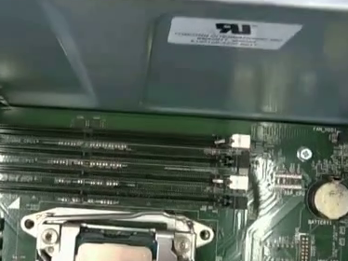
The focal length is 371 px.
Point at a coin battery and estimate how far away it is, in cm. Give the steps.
Position in the image: (330, 199)
Edge pixels: (320, 217), (338, 179)
Apparent span = √((338 − 320)² + (217 − 179)²) = 42 px
Real span ≈ 2.2 cm
Depth = focal length × real span ÷ apparent span = 371 × 2.2 ÷ 42 = 19.4 cm
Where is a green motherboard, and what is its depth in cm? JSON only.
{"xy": [279, 242], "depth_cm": 19.8}
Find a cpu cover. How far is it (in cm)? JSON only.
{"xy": [48, 246], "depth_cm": 19.3}
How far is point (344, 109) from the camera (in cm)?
16.1
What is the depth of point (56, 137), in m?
0.198
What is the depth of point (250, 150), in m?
0.200
